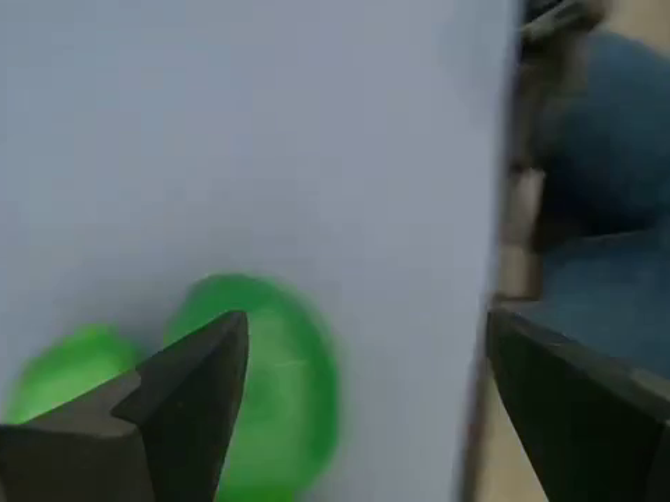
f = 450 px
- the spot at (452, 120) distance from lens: 267 mm
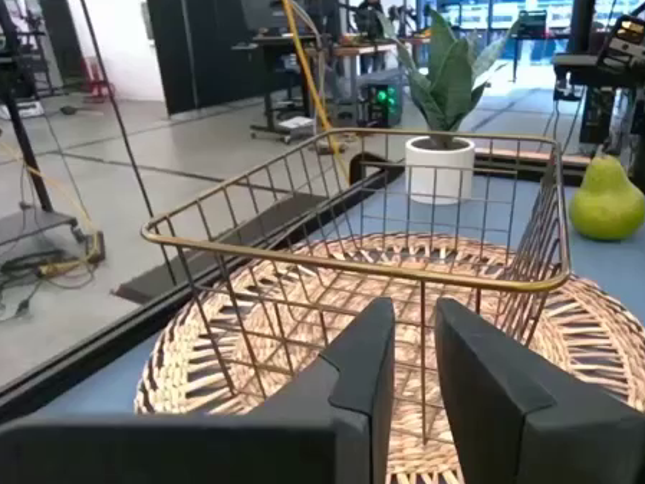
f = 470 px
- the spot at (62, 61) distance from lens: 4980 mm
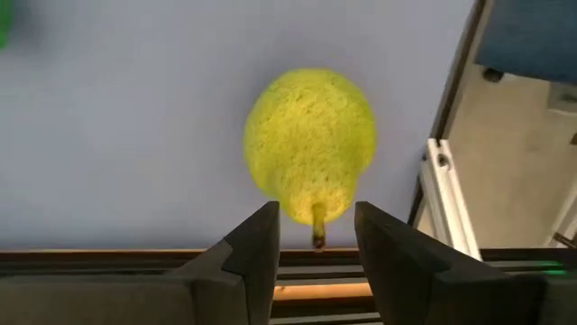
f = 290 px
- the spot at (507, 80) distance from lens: 1097 mm
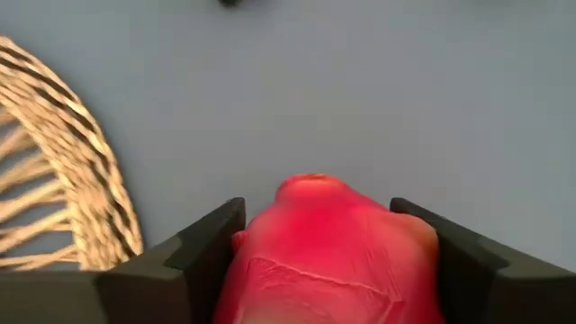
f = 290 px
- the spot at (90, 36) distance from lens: 177 mm
